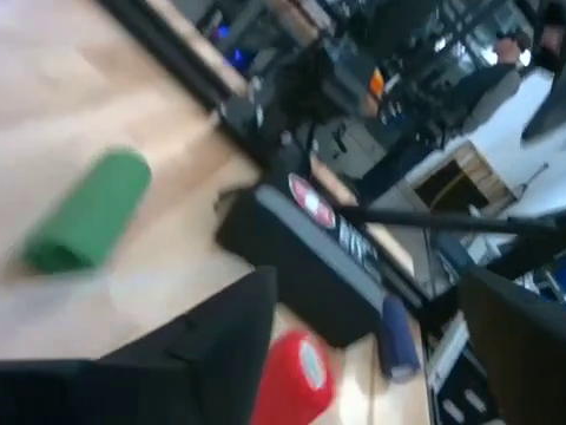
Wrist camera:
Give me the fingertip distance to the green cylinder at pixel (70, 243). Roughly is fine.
183mm.

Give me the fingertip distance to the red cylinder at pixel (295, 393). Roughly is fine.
115mm.

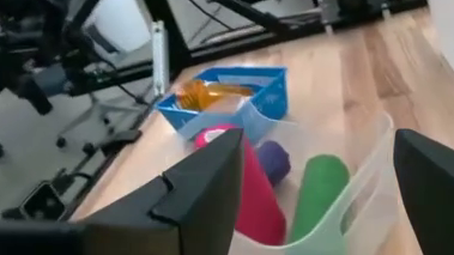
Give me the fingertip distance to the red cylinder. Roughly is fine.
199mm.

